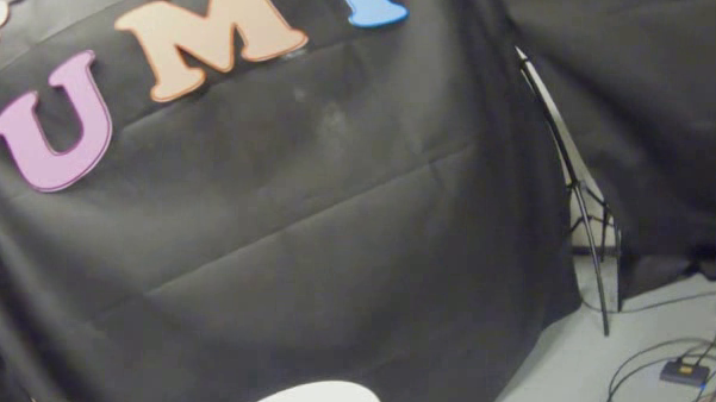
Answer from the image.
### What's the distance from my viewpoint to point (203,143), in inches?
26.7 in

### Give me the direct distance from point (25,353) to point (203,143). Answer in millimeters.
618 mm

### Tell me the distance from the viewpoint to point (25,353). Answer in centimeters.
48.7 cm

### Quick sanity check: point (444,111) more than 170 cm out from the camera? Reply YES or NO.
NO

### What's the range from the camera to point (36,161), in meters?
0.605 m

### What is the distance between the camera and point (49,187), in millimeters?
603 mm

